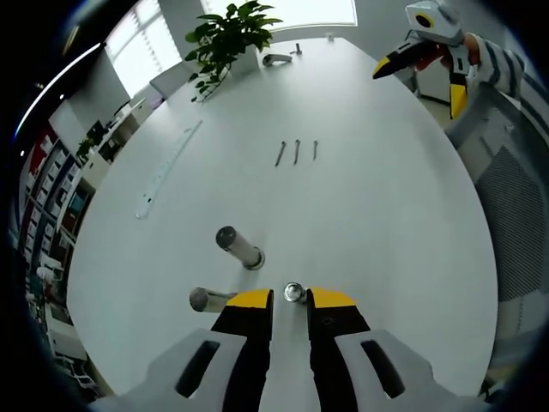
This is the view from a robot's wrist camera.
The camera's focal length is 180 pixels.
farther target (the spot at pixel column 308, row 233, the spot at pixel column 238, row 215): The spot at pixel column 238, row 215.
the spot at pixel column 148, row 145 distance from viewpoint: 18 inches.
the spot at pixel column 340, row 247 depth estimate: 7 inches.
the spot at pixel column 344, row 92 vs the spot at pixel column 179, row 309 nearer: The spot at pixel column 179, row 309.
